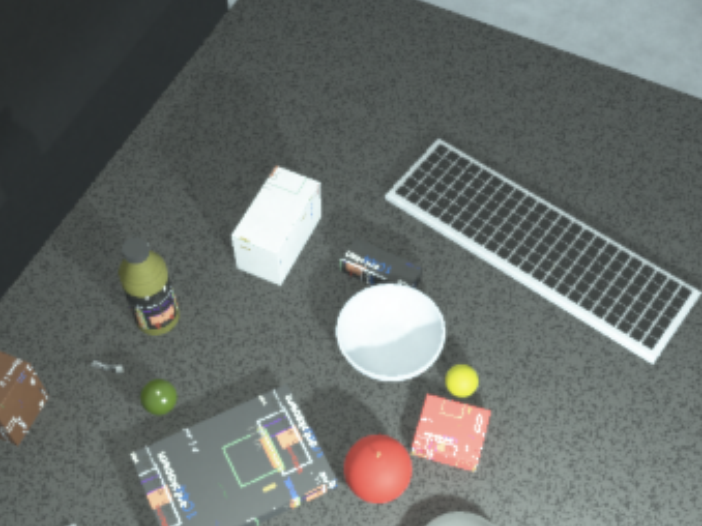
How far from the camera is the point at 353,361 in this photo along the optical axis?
131.6cm

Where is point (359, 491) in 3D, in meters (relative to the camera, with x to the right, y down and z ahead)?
(0.010, 0.265, 1.197)

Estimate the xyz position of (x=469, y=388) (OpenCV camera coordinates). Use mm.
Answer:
(147, 156, 1285)

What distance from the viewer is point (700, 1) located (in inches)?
105.66

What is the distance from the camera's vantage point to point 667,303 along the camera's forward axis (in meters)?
1.370

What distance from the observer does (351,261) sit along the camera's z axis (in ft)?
4.550

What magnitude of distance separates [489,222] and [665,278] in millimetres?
250

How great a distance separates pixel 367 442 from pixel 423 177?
44.0 cm

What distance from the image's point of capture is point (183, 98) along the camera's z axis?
1586mm

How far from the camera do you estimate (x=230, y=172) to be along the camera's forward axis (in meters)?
1.509

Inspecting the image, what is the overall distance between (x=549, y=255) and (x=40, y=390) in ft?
2.246

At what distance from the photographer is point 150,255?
126.2cm

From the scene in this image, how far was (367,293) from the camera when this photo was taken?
4.443 ft

